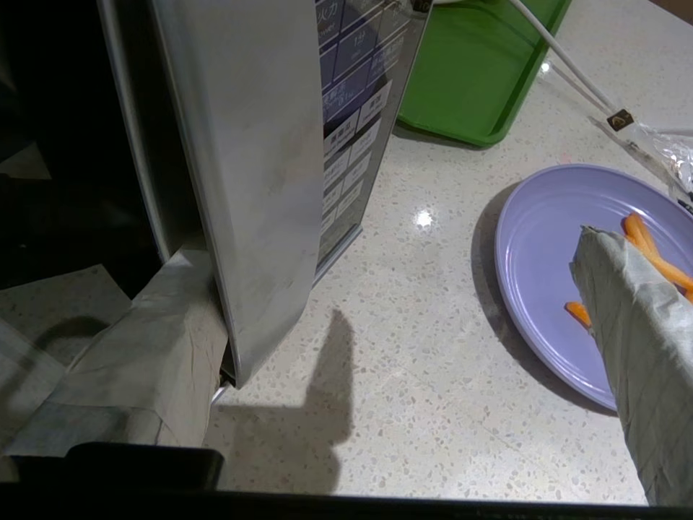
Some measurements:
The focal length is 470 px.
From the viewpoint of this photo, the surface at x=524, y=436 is 0.264m away.
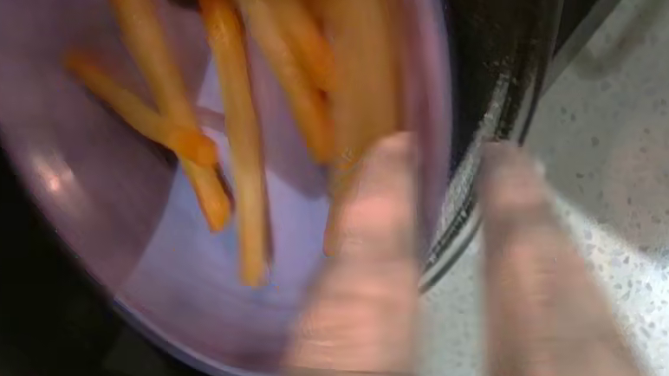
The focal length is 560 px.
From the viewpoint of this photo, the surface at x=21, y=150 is 0.204m away.
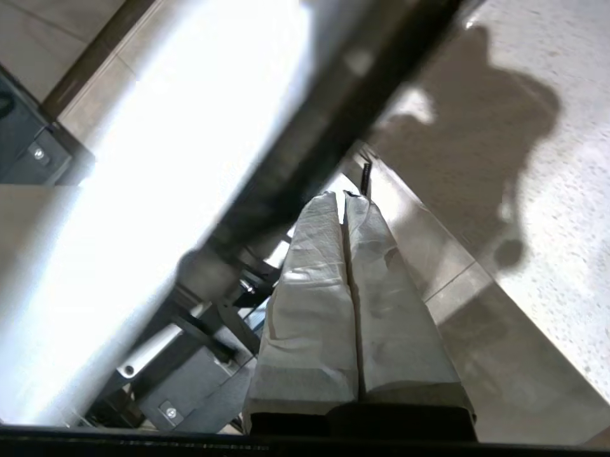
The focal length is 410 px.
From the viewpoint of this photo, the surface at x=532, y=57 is 0.322m away.
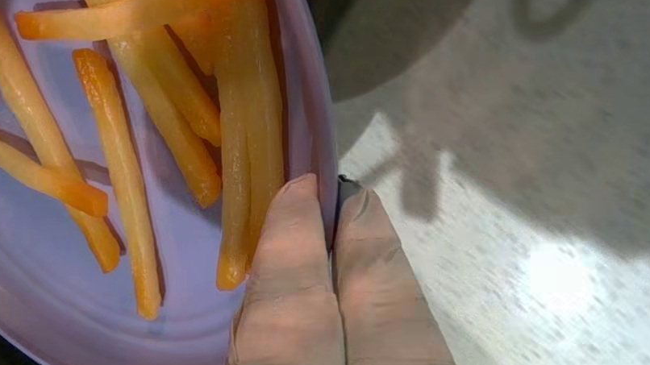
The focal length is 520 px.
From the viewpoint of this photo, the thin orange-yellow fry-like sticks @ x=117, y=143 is 0.155m away.
